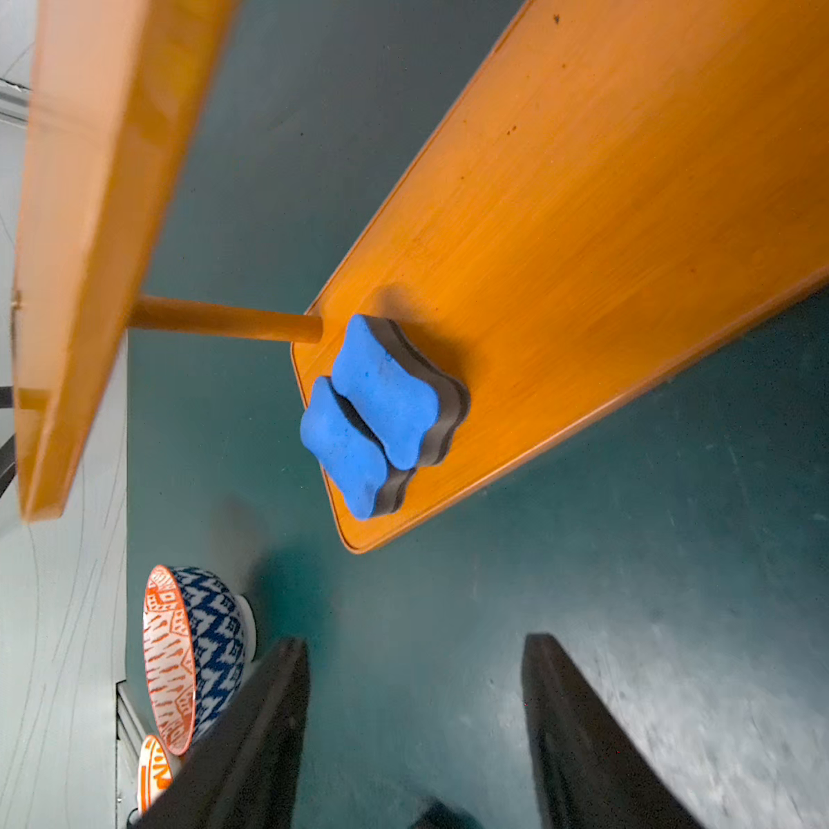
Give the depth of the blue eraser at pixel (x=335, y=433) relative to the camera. approximately 21.9 cm
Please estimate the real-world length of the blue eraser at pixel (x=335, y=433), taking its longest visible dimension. approximately 6.4 cm
